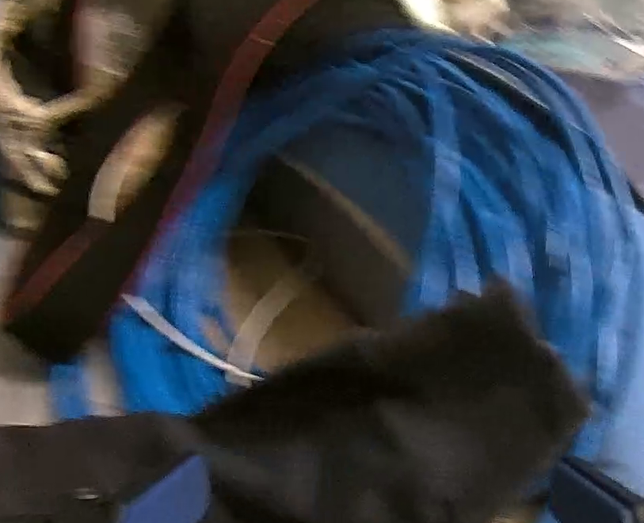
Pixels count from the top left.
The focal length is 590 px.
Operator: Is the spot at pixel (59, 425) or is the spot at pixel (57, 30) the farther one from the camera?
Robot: the spot at pixel (57, 30)
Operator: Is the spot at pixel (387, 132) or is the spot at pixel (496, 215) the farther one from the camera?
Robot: the spot at pixel (387, 132)
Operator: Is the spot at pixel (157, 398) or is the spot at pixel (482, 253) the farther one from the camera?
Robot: the spot at pixel (157, 398)
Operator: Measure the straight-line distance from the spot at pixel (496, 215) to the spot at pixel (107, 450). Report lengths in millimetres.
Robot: 226 mm
